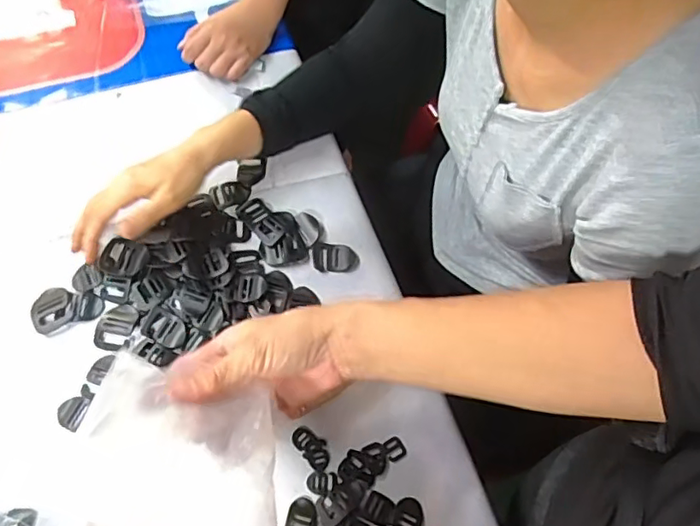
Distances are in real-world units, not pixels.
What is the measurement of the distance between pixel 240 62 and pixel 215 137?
16.6 centimetres

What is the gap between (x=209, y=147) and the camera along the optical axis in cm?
54.0

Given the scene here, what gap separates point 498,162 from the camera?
0.48m

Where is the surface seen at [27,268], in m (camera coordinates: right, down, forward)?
(-0.321, 0.006, 0.561)

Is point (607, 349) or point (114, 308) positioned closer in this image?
point (607, 349)

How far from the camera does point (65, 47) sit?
2.219 ft

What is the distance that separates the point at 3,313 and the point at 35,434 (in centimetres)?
12.6

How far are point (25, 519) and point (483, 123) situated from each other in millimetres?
499

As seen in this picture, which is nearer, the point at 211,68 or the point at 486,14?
the point at 486,14

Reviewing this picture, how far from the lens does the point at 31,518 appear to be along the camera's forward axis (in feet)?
1.49

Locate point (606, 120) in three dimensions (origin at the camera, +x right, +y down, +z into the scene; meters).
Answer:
(0.167, -0.093, 0.377)

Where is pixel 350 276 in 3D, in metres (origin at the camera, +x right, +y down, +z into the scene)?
(0.000, 0.014, 0.576)

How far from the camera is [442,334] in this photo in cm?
35.1

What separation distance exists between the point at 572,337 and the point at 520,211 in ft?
0.55

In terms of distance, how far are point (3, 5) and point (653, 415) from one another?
83.1 centimetres

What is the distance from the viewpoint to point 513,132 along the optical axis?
46.3 centimetres

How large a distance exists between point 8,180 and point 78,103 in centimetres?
11.6

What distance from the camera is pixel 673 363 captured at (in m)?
0.31

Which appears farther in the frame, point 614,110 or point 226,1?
point 226,1

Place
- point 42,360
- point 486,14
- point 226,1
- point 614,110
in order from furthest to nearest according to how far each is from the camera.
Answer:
1. point 226,1
2. point 42,360
3. point 486,14
4. point 614,110

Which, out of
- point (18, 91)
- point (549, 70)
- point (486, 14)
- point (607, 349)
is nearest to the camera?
point (607, 349)

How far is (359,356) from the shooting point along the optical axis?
36.3 centimetres

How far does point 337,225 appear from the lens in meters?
0.60
